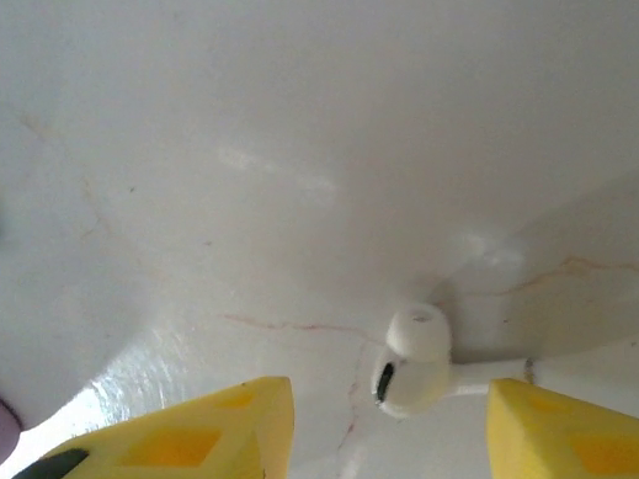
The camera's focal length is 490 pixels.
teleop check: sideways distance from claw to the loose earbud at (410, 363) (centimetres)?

right 0.4

